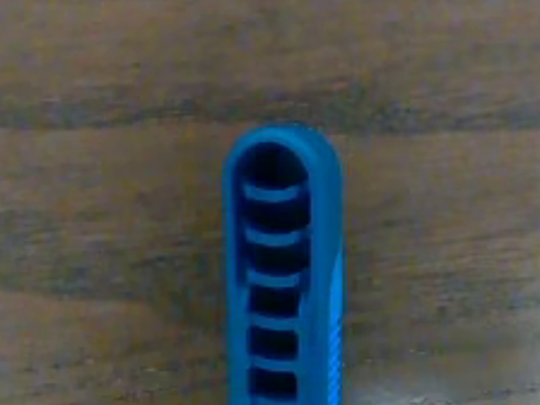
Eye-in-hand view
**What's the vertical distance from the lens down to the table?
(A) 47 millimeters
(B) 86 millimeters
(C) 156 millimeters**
B

